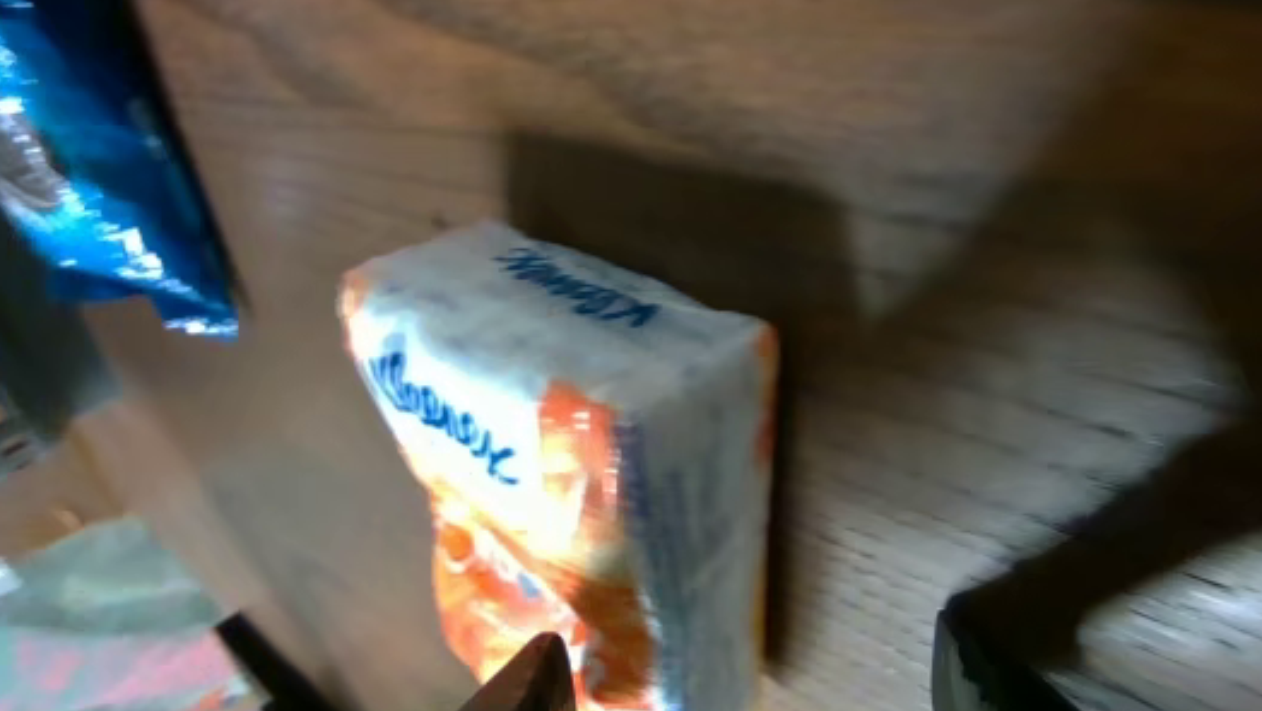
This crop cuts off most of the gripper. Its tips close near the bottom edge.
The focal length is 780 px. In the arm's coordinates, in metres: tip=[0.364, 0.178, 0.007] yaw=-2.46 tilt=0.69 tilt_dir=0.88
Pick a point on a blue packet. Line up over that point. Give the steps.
Blue packet: pixel (83, 167)
Spot straight below the gripper: (730, 688)
Offset right in the picture ≈ -0.186 m
Offset up in the picture ≈ 0.031 m
Picture right, in the arm's axes = (cos(yaw), sin(yaw)) = (cos(-2.46), sin(-2.46)) = (-0.777, -0.630)
Picture up, in the arm's axes = (-sin(yaw), cos(yaw)) = (0.630, -0.777)
Move = offset right * picture right + offset up * picture up = -0.186 * (-0.777, -0.630) + 0.031 * (0.630, -0.777) = (0.164, 0.093) m
Goal = tip + move = (0.364, 0.178) + (0.164, 0.093) = (0.528, 0.271) m
Length of the move = sqrt(0.164^2 + 0.093^2) = 0.189 m
Lined up already (within 0.02 m)? 0.189 >= 0.02, so no
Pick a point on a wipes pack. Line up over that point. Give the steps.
Wipes pack: pixel (576, 391)
Spot straight below the gripper: (730, 688)
Offset right in the picture ≈ -0.012 m
Offset up in the picture ≈ 0.041 m
Picture right, in the arm's axes = (cos(yaw), sin(yaw)) = (cos(-2.46), sin(-2.46)) = (-0.777, -0.630)
Picture up, in the arm's axes = (-sin(yaw), cos(yaw)) = (0.630, -0.777)
Move = offset right * picture right + offset up * picture up = -0.012 * (-0.777, -0.630) + 0.041 * (0.630, -0.777) = (0.035, -0.024) m
Goal = tip + move = (0.364, 0.178) + (0.035, -0.024) = (0.399, 0.154) m
Length of the move = sqrt(0.035^2 + (-0.024)^2) = 0.042 m
Lined up already (within 0.02 m)? 0.042 >= 0.02, so no
